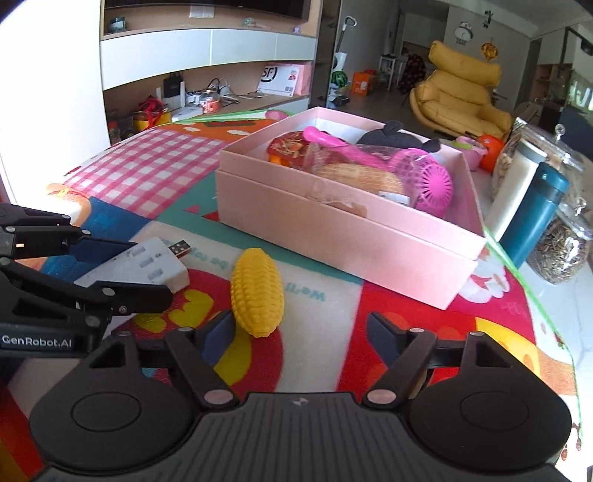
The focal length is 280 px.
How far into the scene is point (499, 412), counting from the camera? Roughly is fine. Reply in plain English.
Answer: Looks like 0.04m.
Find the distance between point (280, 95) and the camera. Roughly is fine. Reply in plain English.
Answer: It's roughly 1.84m from the lens.
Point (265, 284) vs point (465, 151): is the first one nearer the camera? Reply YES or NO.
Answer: YES.
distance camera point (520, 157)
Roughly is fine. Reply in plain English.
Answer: Roughly 0.37m.
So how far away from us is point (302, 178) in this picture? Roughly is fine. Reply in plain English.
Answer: The depth is 0.18m.
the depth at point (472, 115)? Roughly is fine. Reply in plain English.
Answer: Maybe 1.58m.
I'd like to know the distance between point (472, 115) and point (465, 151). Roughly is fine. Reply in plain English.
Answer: It comes to 1.30m.
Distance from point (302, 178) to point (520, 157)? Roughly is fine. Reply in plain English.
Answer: Straight line: 0.47m.
